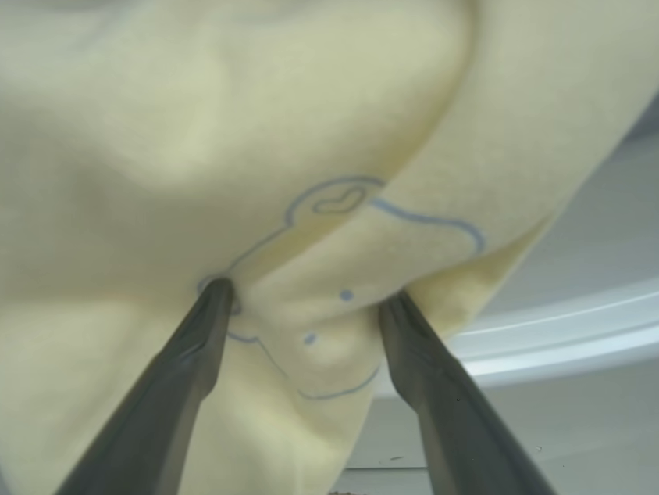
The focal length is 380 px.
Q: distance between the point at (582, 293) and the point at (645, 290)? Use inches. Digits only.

0.7

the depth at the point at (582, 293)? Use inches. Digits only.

5.1

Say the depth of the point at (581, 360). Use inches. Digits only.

5.3

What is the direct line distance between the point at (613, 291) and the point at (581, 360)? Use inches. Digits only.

1.0

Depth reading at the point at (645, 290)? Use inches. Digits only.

5.0

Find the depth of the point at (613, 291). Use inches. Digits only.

5.0

